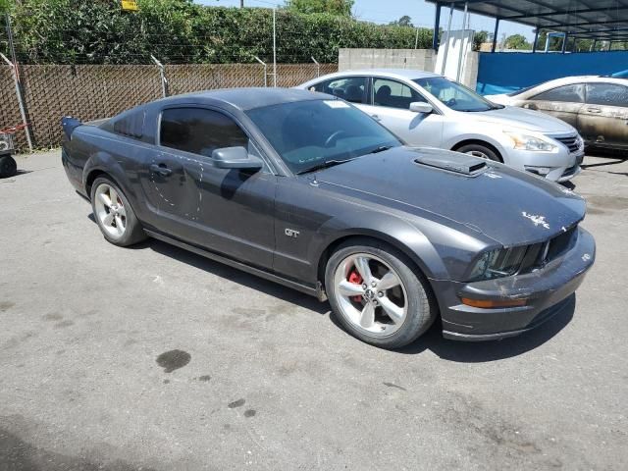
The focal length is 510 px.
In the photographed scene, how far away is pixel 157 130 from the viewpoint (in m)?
4.39

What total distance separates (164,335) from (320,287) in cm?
111

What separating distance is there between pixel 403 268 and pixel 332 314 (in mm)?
922

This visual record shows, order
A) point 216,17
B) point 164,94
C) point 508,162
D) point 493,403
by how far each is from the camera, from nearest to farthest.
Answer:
point 493,403
point 508,162
point 164,94
point 216,17

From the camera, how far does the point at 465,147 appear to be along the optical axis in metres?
6.57

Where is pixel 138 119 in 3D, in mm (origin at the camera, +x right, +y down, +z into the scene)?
(-1565, -1039, 4578)

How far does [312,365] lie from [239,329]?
674 millimetres

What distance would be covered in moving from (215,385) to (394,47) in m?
22.6

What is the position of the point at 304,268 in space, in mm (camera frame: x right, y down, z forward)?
(-63, 223, 3473)

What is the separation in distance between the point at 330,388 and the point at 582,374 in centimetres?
150

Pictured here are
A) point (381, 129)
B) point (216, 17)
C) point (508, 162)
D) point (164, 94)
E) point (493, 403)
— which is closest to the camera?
point (493, 403)

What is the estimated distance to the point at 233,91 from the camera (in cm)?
433

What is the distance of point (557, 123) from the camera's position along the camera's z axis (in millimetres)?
6832

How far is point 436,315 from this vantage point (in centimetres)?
311

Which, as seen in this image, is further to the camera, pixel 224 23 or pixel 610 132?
pixel 224 23

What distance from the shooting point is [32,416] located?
2.73 meters

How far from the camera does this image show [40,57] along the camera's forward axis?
11680 millimetres

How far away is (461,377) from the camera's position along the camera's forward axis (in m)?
3.02

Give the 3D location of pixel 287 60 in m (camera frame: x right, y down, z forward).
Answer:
(-0.92, -5.96, 17.42)

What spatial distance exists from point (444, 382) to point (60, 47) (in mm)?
12346

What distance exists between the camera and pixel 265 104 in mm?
4023

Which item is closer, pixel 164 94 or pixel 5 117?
pixel 5 117

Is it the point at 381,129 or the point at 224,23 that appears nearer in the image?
the point at 381,129
